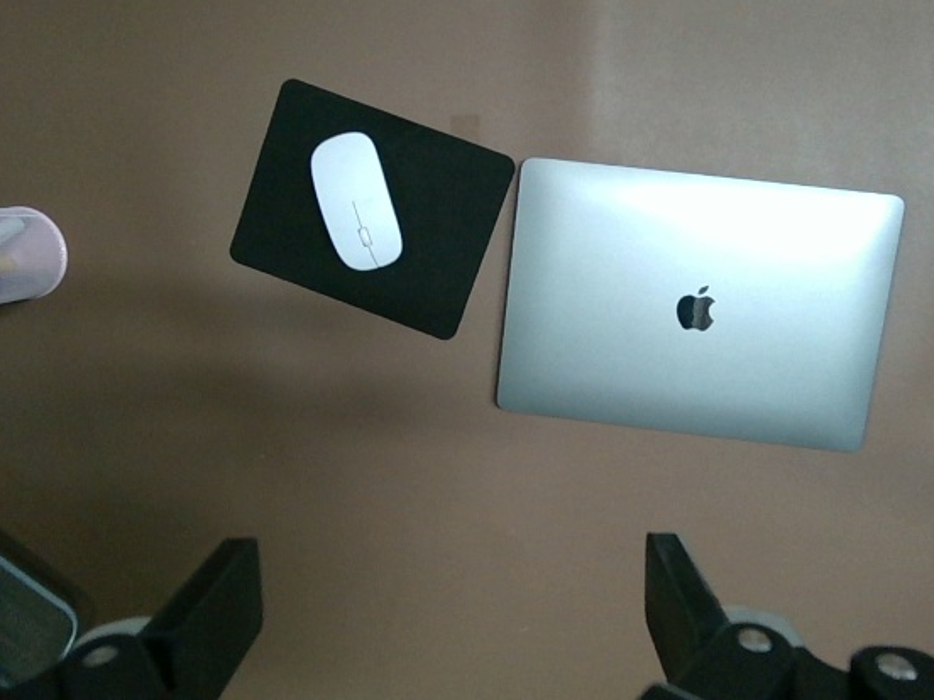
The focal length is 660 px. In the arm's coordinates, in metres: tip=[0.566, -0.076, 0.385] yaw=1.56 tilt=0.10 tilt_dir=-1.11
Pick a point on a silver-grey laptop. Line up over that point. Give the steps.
Silver-grey laptop: pixel (696, 303)
Spot straight below the gripper: (525, 315)
Error right in the picture ~ 0.138 m
Error up in the picture ~ 0.008 m
Picture right, in the arm's axes = (cos(yaw), sin(yaw)) = (cos(1.56), sin(1.56)) = (0.011, 1.000)
Picture up, in the arm's axes = (-sin(yaw), cos(yaw)) = (-1.000, 0.011)
Move = error right * picture right + error up * picture up = 0.138 * (0.011, 1.000) + 0.008 * (-1.000, 0.011) = (-0.006, 0.138) m
Target = tip + move = (0.566, -0.076) + (-0.006, 0.138) = (0.560, 0.062) m
Distance to move = sqrt((-0.006)**2 + 0.138**2) = 0.138 m
Lined up already (within 0.02 m)? 0.138 >= 0.02, so no
